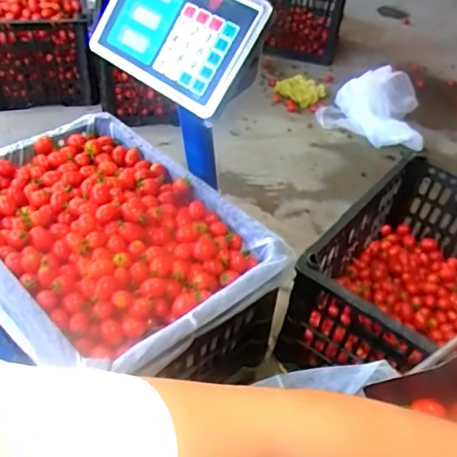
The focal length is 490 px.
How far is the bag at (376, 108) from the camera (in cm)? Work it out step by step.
Edge pixels: (319, 108), (416, 108)
Physical size ~ 32.4 cm
Size in pixels = 416 - 319 = 97 px
Distance from the camera = focal length * physical size / size in pixels = 490 * 32.4 / 97 = 163.7 cm
